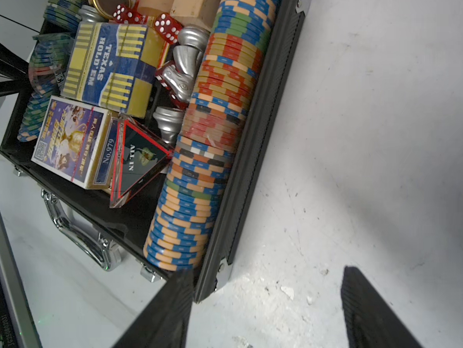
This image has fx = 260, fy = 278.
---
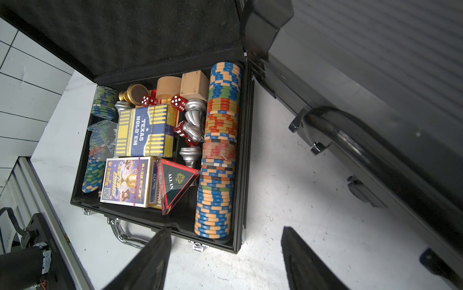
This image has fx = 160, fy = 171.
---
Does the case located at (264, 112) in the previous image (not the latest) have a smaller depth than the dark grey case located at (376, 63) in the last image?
No
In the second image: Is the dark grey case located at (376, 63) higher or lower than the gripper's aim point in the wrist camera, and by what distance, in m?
0.086 metres up
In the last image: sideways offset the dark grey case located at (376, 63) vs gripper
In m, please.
0.082 metres to the right
